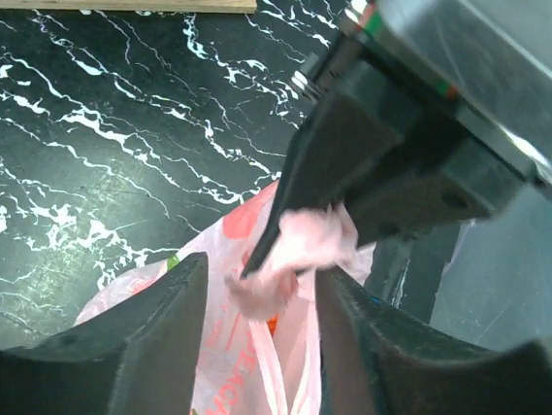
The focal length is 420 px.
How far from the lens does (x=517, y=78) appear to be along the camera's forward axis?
0.103 metres

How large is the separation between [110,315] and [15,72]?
41.5 cm

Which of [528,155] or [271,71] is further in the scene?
[271,71]

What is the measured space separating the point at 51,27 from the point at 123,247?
0.798 ft

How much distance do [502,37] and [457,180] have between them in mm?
36

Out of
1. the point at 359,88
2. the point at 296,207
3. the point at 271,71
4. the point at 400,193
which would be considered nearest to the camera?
the point at 359,88

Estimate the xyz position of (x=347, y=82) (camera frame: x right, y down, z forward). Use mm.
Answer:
(19, -33, 112)

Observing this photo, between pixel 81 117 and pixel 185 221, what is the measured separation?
14.8 centimetres

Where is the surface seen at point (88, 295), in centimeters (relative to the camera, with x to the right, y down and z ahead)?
(-17.2, 8.1, 37.8)

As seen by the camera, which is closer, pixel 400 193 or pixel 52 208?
pixel 400 193

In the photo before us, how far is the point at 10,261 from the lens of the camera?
0.359 metres

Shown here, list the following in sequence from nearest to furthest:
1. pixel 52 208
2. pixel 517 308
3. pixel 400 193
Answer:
pixel 400 193
pixel 52 208
pixel 517 308

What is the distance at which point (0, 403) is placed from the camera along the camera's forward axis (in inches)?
1.53

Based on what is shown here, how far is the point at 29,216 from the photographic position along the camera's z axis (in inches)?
14.76

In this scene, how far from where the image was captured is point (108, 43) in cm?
45.1

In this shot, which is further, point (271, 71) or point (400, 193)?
point (271, 71)

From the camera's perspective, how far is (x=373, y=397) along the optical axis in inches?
2.77

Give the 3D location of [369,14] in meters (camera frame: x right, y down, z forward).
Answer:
(0.024, -0.050, 0.110)

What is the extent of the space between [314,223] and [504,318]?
0.540 meters

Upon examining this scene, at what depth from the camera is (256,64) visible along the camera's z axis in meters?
0.524

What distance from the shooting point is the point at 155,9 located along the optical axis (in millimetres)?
484

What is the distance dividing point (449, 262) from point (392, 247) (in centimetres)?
9.3

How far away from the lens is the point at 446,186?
0.391 feet
